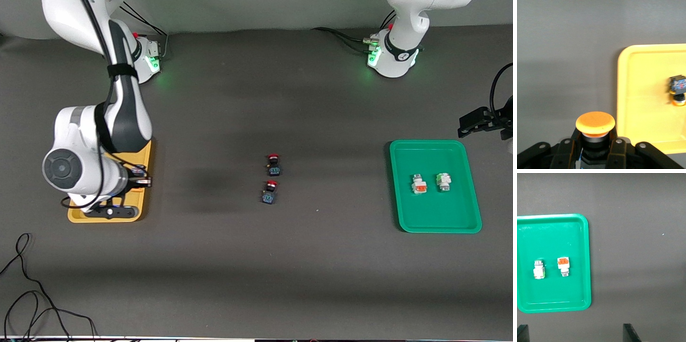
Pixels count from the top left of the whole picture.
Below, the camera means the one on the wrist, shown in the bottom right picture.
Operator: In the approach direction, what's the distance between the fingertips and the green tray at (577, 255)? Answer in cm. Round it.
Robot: 41
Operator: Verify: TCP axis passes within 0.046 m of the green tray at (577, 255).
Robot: no
